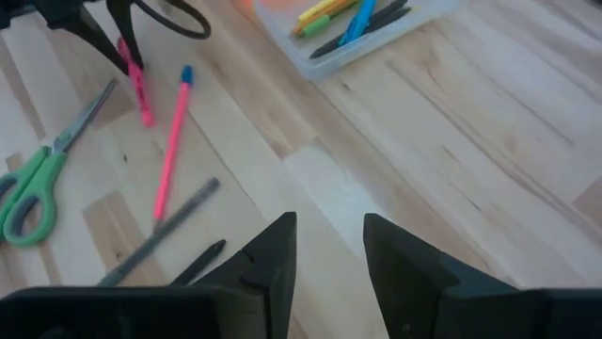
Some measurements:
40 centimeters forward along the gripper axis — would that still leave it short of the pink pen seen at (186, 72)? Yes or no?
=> no
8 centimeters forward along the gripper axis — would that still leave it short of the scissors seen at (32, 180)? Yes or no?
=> yes
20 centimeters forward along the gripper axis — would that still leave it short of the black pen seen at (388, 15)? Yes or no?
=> yes
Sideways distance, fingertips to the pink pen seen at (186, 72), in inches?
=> 5.5 inches to the left
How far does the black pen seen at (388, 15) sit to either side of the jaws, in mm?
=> 85 millimeters to the right
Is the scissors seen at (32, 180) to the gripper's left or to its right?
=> left
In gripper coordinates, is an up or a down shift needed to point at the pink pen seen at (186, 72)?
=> up
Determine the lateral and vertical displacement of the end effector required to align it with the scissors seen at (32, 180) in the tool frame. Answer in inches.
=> 10.4 inches to the left, 2.0 inches down
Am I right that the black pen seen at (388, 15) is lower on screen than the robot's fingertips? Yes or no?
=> no
